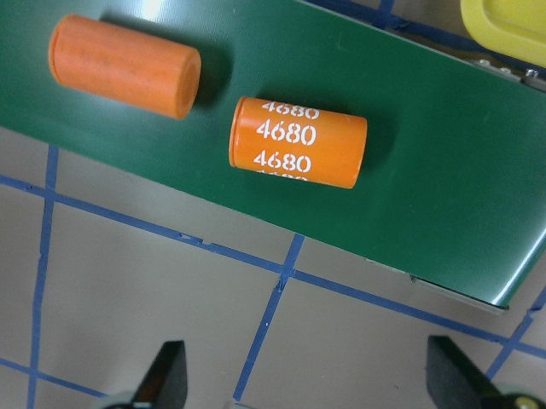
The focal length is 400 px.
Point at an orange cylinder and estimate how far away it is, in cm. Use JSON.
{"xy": [131, 67], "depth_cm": 24.3}
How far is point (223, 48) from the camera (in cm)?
25.7
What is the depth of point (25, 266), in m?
0.425
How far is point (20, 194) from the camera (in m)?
0.393
